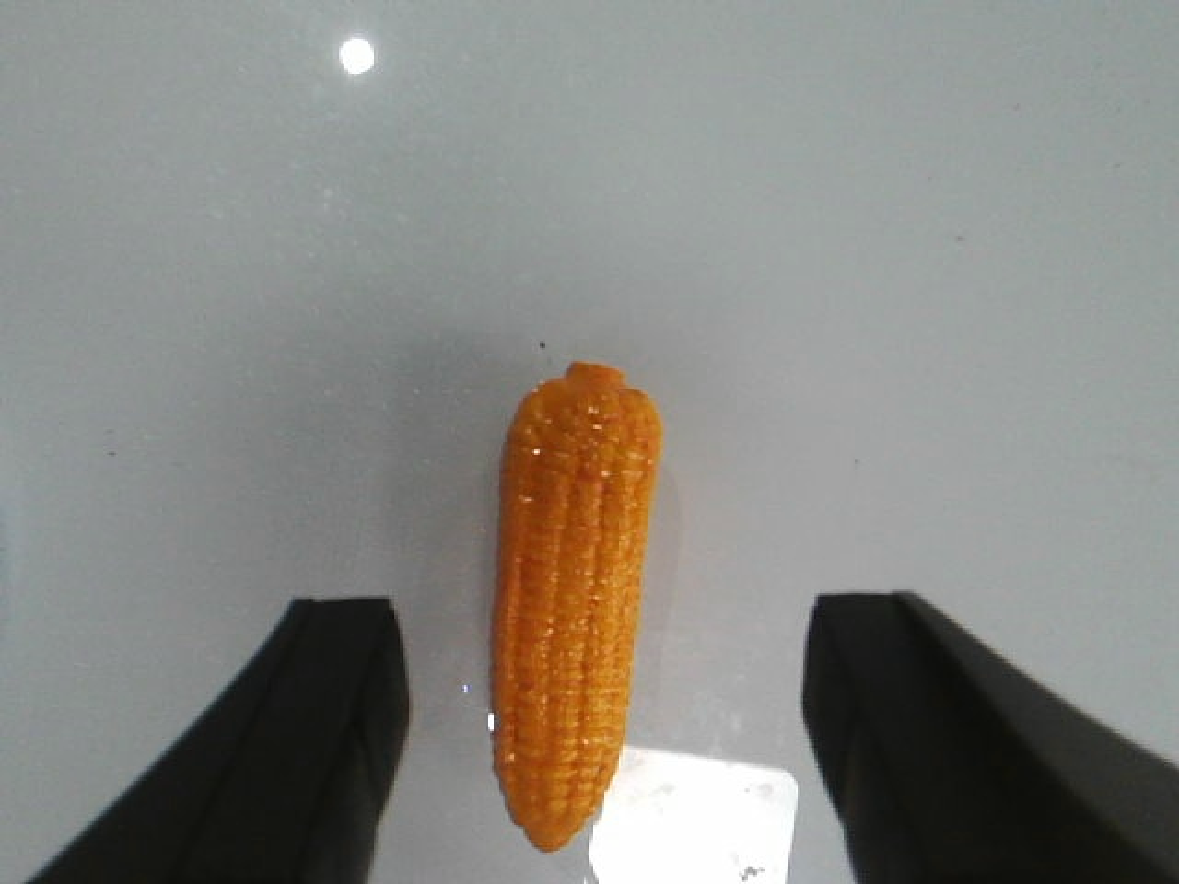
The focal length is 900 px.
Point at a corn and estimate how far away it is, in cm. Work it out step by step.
Position in the image: (583, 437)
Endpoints: (533, 843), (592, 366)
Size in pixels = √((592 − 533)² + (843 − 366)²) = 481 px
Actual size ≈ 13.5 cm
Distance from the camera = focal length × actual size / size in pixels = 900 × 13.5 / 481 = 25.3 cm
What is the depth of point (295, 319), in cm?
29.5
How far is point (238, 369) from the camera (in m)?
0.292
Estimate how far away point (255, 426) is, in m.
0.290
